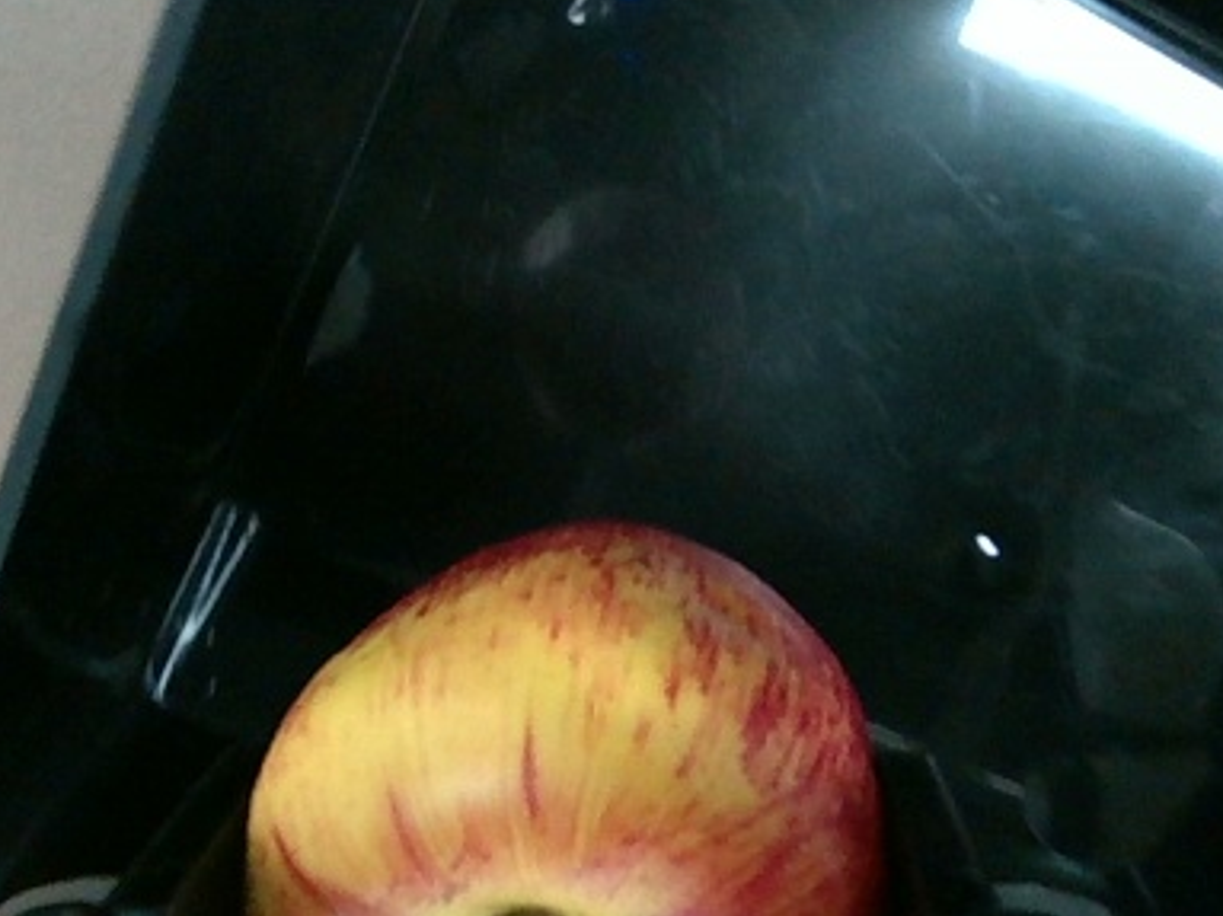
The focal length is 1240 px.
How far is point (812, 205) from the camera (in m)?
0.235
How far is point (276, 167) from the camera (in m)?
0.193
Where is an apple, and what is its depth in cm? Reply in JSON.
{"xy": [569, 860], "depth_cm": 11.5}
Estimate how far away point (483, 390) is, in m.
0.248
